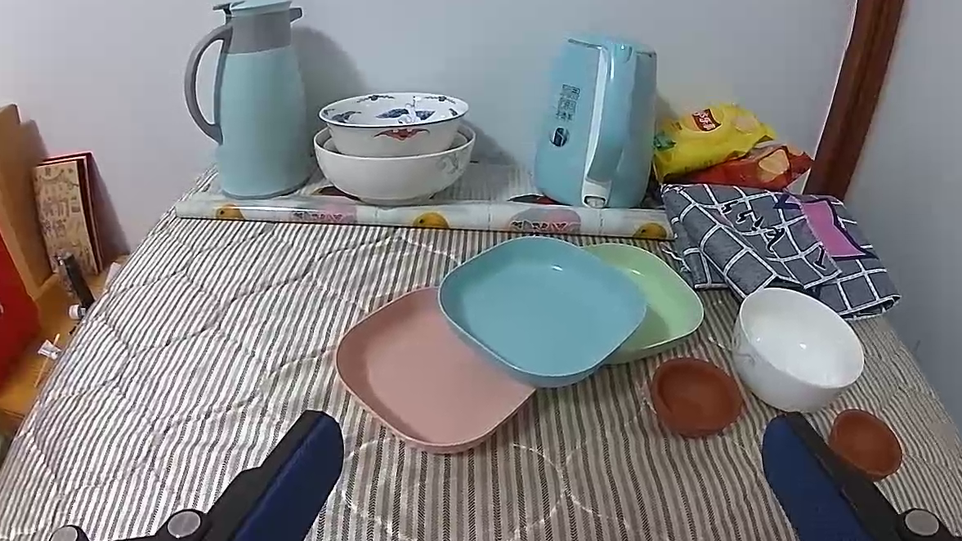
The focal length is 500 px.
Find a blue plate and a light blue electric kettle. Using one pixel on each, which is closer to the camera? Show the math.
Blue plate: pixel (542, 307), depth ≈ 39.6 cm
Light blue electric kettle: pixel (596, 126), depth ≈ 50.7 cm
Compare the depths: 39.6 < 50.7
Closer to the camera: blue plate
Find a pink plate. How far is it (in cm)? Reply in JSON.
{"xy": [400, 359], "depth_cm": 37.3}
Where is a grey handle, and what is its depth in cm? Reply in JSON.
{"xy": [224, 30], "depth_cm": 42.6}
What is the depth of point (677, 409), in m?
0.363
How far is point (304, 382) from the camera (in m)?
0.345
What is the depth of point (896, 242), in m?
0.628
